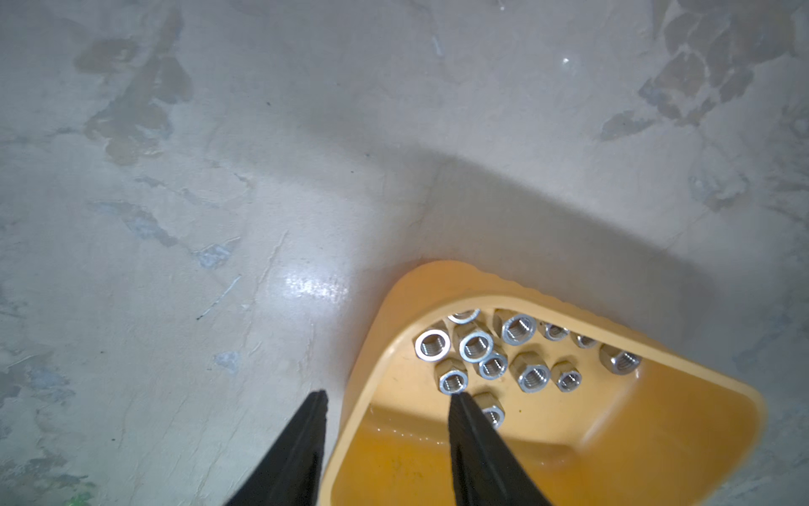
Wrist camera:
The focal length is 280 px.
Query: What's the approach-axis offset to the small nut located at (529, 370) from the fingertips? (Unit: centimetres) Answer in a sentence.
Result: Counting only the direction the gripper points, the small nut located at (529, 370) is ahead of the jaw tips by 7.6 centimetres.
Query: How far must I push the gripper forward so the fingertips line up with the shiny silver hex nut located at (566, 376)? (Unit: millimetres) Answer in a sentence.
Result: Ignoring sideways offset, the shiny silver hex nut located at (566, 376) is ahead of the fingertips along the gripper's pointing direction by 86 millimetres.
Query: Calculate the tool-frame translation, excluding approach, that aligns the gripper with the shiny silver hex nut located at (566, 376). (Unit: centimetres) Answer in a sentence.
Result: The in-plane displacement from the gripper axis to the shiny silver hex nut located at (566, 376) amounts to 13.1 centimetres right and 9.1 centimetres down.
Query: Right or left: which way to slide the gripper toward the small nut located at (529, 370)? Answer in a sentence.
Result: In this image, the small nut located at (529, 370) sits on the gripper's right.
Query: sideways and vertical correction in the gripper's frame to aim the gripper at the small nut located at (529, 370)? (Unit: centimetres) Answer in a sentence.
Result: To line the gripper up with the small nut located at (529, 370) in its own frame, it should move 9.5 centimetres right and 7.2 centimetres down.
